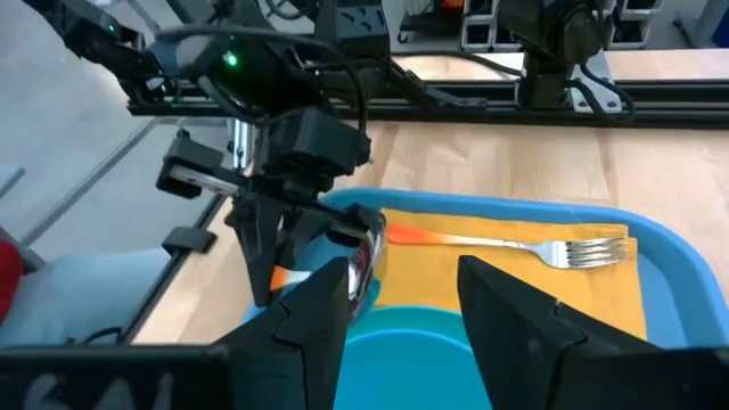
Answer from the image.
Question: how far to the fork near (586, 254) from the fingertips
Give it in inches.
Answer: The fork near (586, 254) is 10.3 in away.

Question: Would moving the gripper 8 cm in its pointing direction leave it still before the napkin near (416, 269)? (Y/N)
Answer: Y

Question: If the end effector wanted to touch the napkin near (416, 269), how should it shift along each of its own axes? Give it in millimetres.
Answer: Move 33 mm right, 113 mm down and 195 mm forward.

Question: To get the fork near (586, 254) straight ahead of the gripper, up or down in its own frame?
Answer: To aim directly at the fork near (586, 254), the end effector must shift, in its own frame, down.

